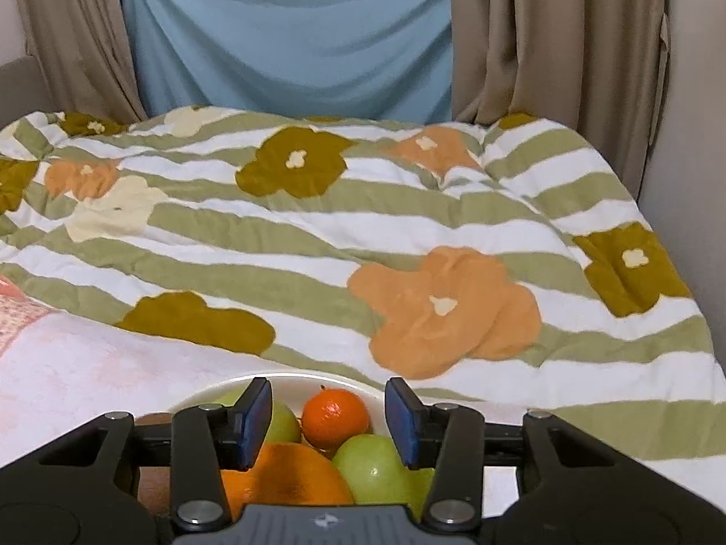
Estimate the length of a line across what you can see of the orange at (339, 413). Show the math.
Actual span: about 3.7 cm
Opposite edges: (303, 435), (361, 400)
Span in the image = sqrt((361 - 303)^2 + (435 - 400)^2) = 68 px
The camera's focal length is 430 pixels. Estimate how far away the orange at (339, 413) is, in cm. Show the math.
Distance = focal length * actual span / span in the image = 430 * 3.7 / 68 = 23.4 cm
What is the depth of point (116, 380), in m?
0.294
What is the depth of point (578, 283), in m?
0.574
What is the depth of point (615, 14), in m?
0.768
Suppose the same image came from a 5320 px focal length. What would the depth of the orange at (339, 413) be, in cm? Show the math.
Distance = focal length * actual span / span in the image = 5320 * 3.7 / 68 = 289.5 cm
